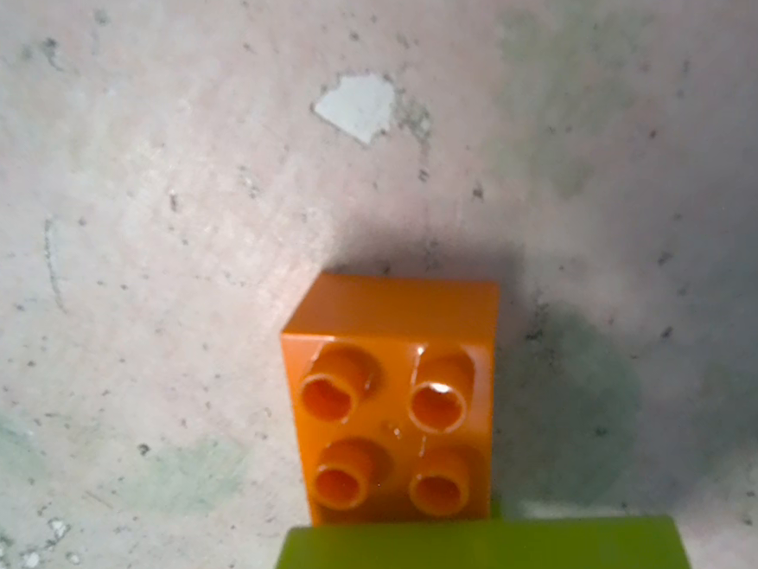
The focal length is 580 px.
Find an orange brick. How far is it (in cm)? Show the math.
Location: (386, 345)
Endpoints: (292, 397), (492, 407)
Span in pixels = sqrt((492 - 292)^2 + (407 - 397)^2) = 200 px
Physical span ≈ 2.9 cm
Distance from the camera = focal length * physical span / span in pixels = 580 * 2.9 / 200 = 8.4 cm
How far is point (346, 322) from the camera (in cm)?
8.7
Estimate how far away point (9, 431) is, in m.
0.127
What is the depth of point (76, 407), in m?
0.123
